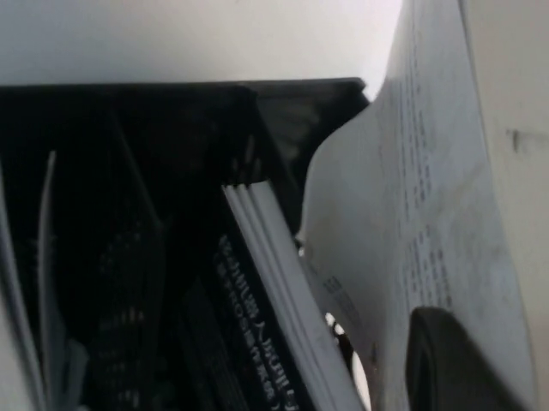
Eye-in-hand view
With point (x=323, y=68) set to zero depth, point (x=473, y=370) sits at -0.23m.
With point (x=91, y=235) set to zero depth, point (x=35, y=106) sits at -0.04m.
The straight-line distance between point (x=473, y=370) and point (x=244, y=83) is 0.23m.
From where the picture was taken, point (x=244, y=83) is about 0.28m away.
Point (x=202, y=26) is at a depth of 0.25m.
